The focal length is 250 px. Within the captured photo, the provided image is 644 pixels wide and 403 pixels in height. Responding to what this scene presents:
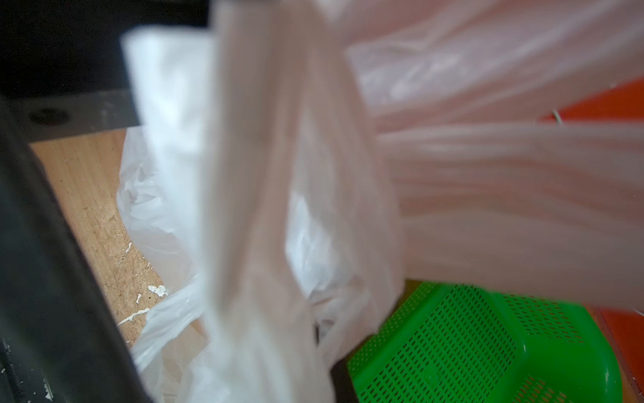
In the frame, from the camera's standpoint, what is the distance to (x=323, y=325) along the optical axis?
82 millimetres

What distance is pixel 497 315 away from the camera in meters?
0.404

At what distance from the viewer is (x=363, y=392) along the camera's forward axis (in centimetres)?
34.6

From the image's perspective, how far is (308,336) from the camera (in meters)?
0.071

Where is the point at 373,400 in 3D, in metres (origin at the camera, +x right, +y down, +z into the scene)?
(0.069, 0.249, 0.346)

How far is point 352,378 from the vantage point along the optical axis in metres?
0.342

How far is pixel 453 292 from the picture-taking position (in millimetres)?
391

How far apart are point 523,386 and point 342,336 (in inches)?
18.70

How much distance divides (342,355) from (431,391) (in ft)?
1.252

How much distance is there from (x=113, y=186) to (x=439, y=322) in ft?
1.572

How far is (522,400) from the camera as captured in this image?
37.1 cm

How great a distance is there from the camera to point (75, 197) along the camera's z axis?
11.88 inches

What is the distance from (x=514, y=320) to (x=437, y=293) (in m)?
0.136

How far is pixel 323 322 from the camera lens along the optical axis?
8.2cm

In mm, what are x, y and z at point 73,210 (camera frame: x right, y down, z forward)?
(-300, 10, 300)

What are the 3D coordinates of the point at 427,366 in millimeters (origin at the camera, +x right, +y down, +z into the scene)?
(151, 220, 368)
